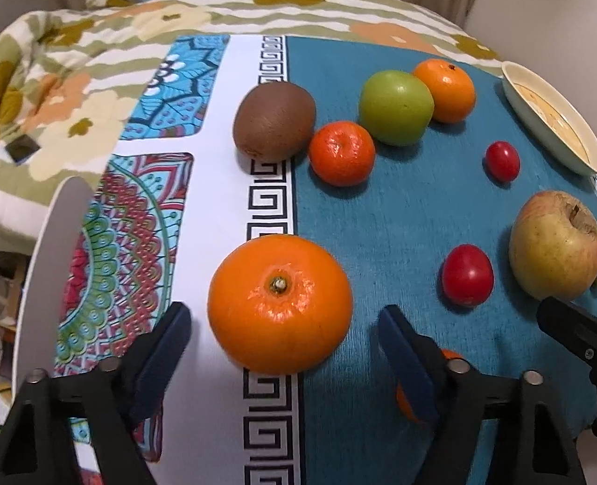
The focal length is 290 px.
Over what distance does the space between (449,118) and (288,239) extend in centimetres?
17.9

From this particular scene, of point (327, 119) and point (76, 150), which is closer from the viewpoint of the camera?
point (327, 119)

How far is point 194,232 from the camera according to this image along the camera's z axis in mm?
149

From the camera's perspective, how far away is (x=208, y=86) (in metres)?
0.206

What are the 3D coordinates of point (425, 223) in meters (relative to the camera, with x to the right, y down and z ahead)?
(0.078, -0.011, 0.164)

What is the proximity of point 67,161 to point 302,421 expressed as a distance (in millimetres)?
549

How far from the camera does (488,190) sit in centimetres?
18.3

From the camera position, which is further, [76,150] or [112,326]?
[76,150]

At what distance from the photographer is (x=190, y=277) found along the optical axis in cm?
13.8

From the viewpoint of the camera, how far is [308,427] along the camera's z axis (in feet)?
0.364

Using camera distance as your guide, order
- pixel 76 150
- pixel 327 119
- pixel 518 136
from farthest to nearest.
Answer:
pixel 76 150, pixel 518 136, pixel 327 119

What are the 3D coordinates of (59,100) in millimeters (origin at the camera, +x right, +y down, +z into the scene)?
(-627, -369, 486)

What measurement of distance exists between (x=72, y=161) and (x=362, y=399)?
554mm

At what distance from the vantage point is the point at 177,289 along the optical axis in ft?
0.440

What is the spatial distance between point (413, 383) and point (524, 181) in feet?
0.730

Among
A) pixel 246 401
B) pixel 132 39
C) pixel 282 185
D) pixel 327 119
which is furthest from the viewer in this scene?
pixel 132 39

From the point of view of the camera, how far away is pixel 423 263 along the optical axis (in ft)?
0.499

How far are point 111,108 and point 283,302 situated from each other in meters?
0.607

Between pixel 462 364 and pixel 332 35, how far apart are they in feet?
2.603

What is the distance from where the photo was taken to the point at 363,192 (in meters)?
0.170

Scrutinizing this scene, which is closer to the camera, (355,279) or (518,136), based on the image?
(355,279)

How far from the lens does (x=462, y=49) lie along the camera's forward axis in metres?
0.701

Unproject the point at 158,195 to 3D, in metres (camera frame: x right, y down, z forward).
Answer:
(-0.084, -0.028, 0.157)
